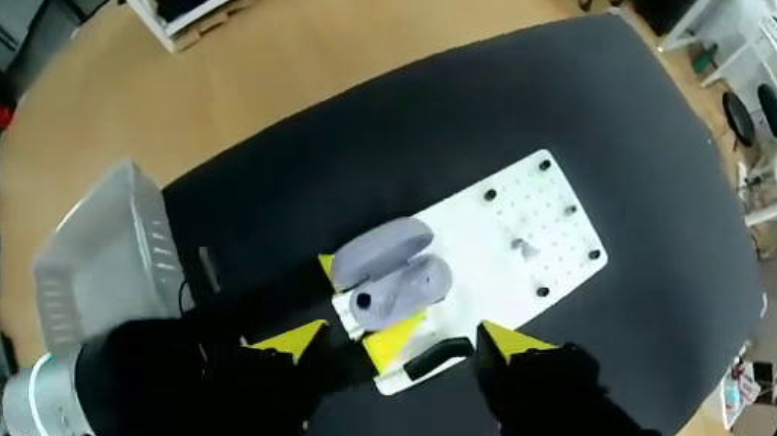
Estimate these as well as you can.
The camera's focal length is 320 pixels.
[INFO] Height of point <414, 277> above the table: 7.5 inches.
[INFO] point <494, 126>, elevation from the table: 0.0 inches.
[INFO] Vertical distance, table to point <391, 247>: 7.9 inches.
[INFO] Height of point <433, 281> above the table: 7.4 inches.
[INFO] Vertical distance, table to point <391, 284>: 7.4 inches.
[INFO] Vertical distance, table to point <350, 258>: 8.0 inches.
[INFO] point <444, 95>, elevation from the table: 0.0 inches.
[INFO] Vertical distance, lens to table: 13.2 inches.
